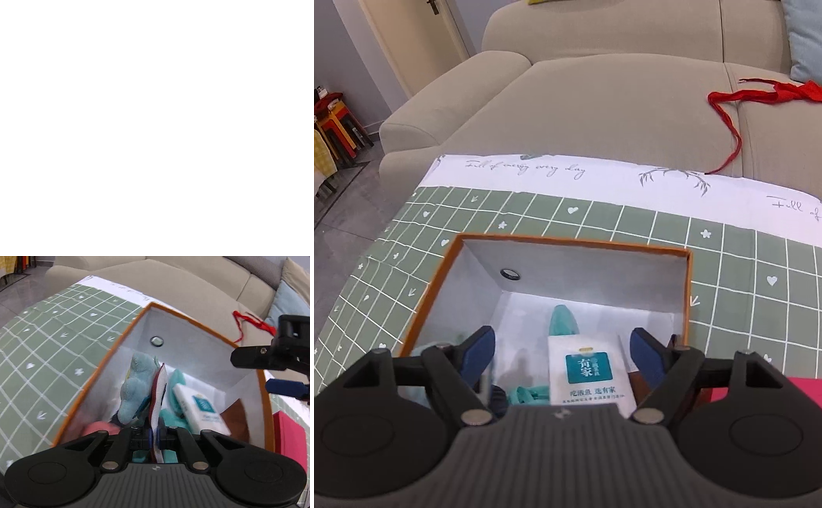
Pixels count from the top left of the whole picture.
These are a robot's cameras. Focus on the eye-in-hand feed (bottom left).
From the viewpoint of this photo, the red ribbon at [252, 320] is 600 millimeters away.
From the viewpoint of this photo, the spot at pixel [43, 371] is 212 millimeters away.
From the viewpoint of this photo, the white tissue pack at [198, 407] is 206 millimeters away.
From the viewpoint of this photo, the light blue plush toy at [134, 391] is 109 millimeters away.
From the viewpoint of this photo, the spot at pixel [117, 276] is 500 millimeters away.
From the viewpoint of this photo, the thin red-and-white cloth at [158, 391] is 114 millimeters away.
